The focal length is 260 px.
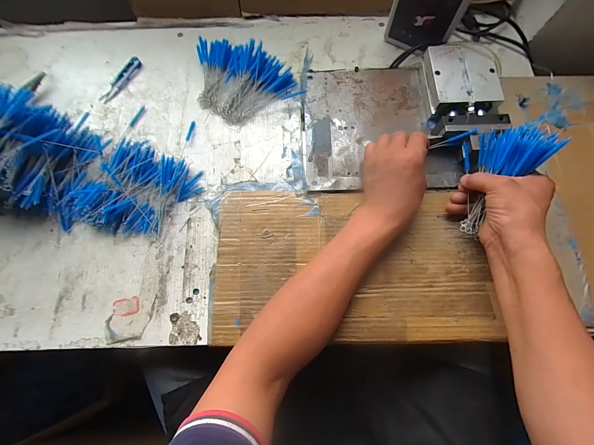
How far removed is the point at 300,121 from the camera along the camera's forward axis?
17.30 inches

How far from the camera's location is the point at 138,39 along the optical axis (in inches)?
19.82

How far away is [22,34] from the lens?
1.686ft

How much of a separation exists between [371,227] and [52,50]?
0.697 meters

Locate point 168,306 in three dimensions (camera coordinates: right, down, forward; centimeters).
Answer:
(-17.9, 11.8, 35.8)

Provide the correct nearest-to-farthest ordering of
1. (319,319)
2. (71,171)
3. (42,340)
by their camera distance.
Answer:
1. (319,319)
2. (42,340)
3. (71,171)

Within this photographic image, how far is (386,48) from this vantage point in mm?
483

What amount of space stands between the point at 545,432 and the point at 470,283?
16.1 cm

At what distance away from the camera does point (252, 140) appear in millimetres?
432

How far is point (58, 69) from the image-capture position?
0.491m

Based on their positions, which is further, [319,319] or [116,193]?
[116,193]

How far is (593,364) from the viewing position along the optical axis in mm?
234

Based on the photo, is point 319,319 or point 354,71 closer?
point 319,319

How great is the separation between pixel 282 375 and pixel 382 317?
0.152 m

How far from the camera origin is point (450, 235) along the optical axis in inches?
14.65

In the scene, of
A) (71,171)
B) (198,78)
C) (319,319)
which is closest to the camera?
(319,319)

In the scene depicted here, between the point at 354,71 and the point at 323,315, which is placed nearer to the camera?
the point at 323,315

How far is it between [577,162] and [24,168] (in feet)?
2.674

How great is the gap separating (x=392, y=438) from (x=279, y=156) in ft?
1.506

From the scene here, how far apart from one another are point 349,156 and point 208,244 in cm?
25.6

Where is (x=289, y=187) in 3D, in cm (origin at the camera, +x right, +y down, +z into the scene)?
(-1.1, -5.5, 40.4)

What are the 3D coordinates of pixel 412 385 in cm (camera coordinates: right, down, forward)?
(18.0, 25.4, 40.0)

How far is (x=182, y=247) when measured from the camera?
380 mm
